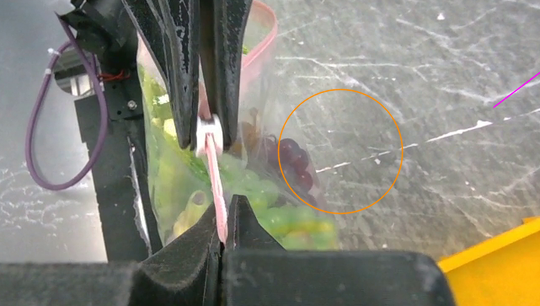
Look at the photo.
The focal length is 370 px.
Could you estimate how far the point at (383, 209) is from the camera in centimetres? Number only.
48.7
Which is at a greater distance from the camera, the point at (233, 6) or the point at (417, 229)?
point at (417, 229)
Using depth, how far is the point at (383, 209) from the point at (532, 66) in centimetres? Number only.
32.1
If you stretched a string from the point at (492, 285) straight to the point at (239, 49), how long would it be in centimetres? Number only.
49.0
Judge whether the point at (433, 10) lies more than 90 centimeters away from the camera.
no
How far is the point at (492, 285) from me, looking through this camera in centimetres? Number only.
46.8
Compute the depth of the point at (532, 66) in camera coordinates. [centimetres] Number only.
56.2
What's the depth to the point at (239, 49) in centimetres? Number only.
12.3
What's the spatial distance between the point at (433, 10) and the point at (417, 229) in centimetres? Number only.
33.8
